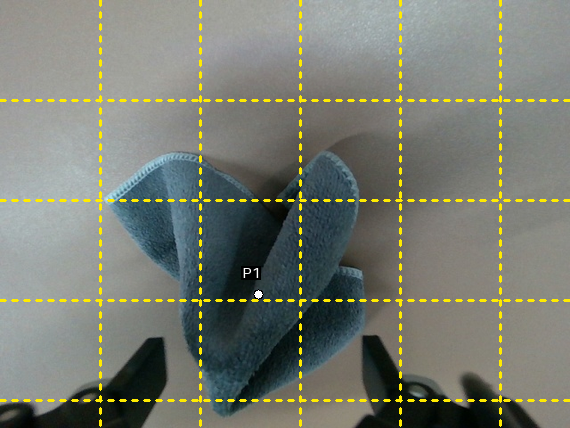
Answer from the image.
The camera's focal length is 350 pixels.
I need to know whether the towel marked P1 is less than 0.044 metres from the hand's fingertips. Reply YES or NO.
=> YES.
